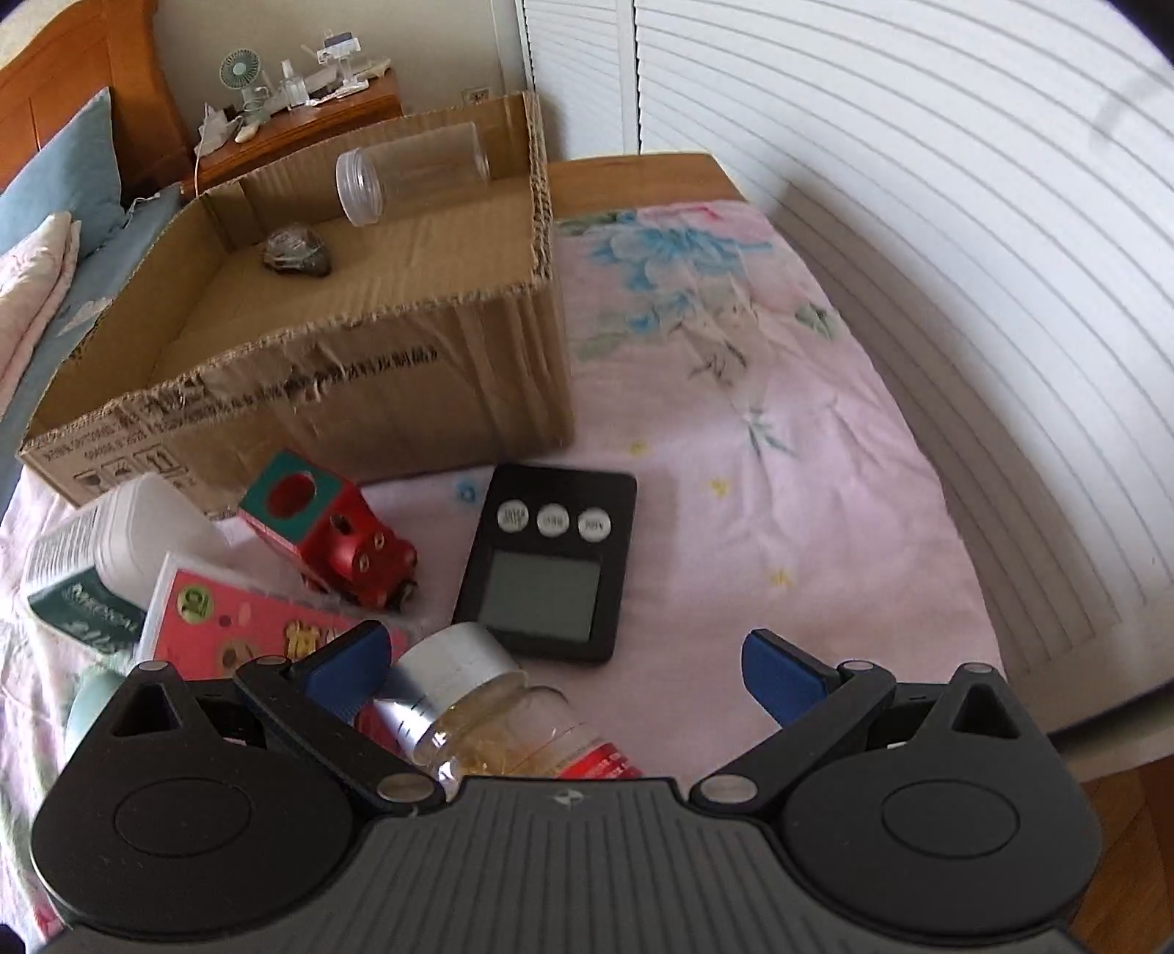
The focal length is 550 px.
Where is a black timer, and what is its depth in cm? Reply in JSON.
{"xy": [548, 561], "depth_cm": 17.6}
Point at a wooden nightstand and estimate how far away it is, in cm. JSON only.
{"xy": [291, 130], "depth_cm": 76.5}
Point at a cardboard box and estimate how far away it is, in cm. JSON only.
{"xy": [417, 359], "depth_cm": 15.5}
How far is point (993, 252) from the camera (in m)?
0.22
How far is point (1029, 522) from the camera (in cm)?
25.8
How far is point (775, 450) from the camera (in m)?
0.19
